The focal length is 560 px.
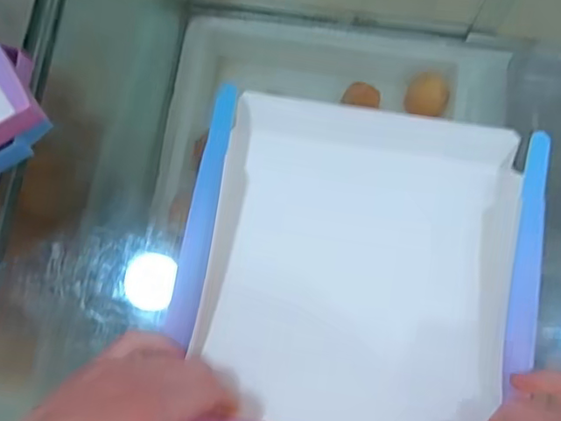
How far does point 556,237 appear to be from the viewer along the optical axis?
767 mm

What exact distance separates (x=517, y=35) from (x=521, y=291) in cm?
54.1

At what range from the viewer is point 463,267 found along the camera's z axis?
0.419 m

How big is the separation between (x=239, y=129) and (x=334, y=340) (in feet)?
0.590

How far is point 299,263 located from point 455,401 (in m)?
0.151

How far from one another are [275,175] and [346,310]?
0.117 metres

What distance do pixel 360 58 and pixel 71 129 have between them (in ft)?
1.361

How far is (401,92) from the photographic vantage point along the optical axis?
32.27 inches

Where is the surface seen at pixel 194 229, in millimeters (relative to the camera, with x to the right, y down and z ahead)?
(-62, 15, 412)

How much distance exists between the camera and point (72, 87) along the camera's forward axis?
0.721m

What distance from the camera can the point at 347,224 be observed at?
1.424 feet

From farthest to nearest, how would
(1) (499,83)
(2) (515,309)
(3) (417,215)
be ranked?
1. (1) (499,83)
2. (3) (417,215)
3. (2) (515,309)

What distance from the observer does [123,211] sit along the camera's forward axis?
0.792 metres

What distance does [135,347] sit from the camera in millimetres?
368

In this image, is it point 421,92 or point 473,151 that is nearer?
point 473,151

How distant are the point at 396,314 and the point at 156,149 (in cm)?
51.9

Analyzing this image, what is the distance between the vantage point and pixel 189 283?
40.8cm

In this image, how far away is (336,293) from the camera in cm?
42.6

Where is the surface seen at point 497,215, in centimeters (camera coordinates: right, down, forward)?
(16.7, 0.5, 42.9)

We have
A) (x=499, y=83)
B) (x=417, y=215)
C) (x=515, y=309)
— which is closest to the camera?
(x=515, y=309)

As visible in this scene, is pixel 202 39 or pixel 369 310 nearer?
pixel 369 310

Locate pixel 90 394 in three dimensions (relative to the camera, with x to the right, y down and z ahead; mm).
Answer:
(-111, 108, 329)

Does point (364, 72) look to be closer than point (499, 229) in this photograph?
No
